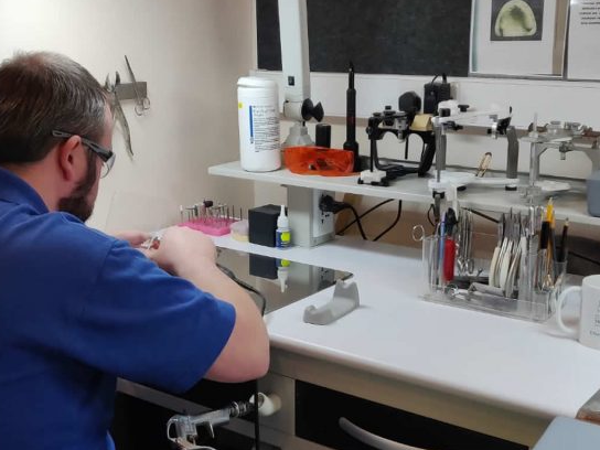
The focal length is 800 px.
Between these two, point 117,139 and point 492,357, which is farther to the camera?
point 117,139

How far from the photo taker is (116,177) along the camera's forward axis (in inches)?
81.7

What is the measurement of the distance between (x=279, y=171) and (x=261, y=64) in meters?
0.45

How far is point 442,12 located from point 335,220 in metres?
0.63

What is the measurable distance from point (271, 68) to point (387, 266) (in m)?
0.74

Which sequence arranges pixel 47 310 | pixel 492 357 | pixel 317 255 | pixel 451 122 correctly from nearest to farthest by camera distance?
pixel 47 310 → pixel 492 357 → pixel 451 122 → pixel 317 255

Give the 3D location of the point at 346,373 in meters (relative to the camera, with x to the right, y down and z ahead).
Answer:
(0.08, 0.26, 1.38)

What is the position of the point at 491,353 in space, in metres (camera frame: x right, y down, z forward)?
(0.33, 0.22, 1.35)

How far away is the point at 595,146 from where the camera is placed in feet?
5.35

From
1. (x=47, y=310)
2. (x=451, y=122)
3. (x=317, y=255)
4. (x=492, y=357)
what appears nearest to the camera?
(x=47, y=310)

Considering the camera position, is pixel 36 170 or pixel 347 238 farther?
pixel 347 238

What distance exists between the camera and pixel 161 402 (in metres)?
1.62

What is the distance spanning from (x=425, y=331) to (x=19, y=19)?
114cm

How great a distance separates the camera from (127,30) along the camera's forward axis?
2.03m

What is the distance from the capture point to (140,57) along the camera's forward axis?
2075 mm

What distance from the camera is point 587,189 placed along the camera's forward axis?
155 cm

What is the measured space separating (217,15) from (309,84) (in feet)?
1.37

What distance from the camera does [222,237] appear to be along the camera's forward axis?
2141mm

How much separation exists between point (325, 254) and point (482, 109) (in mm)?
523

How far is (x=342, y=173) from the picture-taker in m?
1.93

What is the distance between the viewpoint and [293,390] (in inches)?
57.2

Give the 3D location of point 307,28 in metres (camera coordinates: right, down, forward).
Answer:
(0.02, -0.50, 2.06)

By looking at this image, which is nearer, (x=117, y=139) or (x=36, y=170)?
(x=36, y=170)
